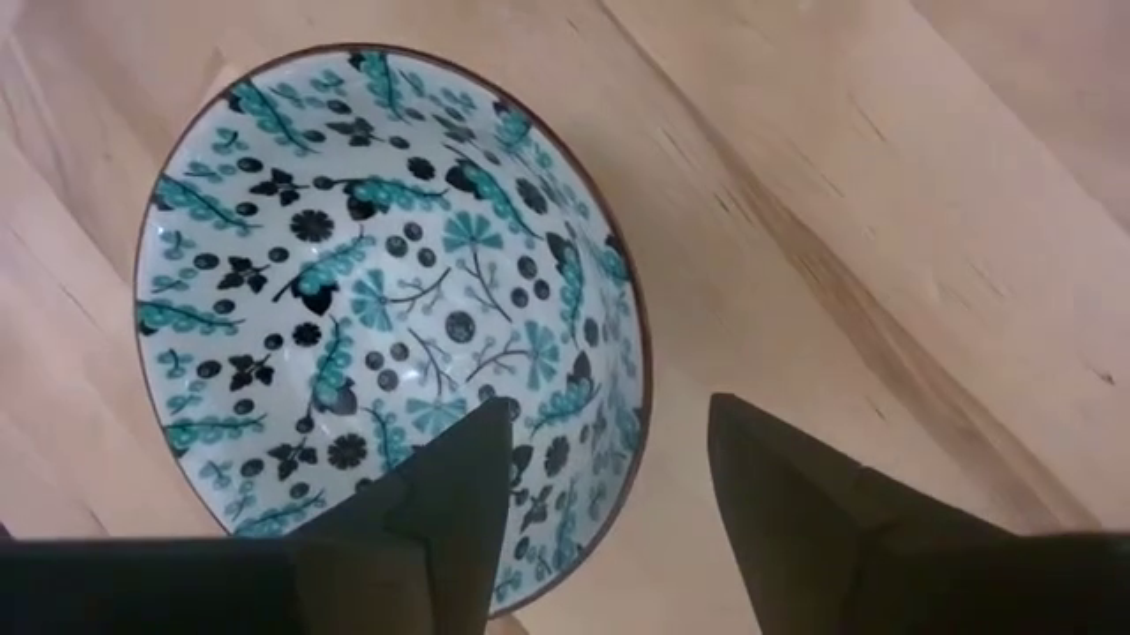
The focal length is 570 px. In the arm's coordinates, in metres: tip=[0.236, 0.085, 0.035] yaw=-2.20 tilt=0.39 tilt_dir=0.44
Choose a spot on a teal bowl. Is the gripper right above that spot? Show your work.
Teal bowl: at (382, 290)
Going straight down, the gripper lands at: (617, 419)
Offset right in the picture ≈ -0.074 m
Offset up in the picture ≈ 0.019 m
Picture right, in the arm's axes = (cos(yaw), sin(yaw)) = (cos(-2.20), sin(-2.20)) = (-0.589, -0.808)
Picture up, in the arm's axes = (-sin(yaw), cos(yaw)) = (0.808, -0.589)
Move = offset right × picture right + offset up × picture up = -0.074 × (-0.589, -0.808) + 0.019 × (0.808, -0.589) = (0.059, 0.049) m
New position = tip + move = (0.236, 0.085) + (0.059, 0.049) = (0.295, 0.134) m
Distance to move = √(0.059² + 0.049²) = 0.077 m
Lined up (within 0.02 m)? 0.077 ≥ 0.02, so no
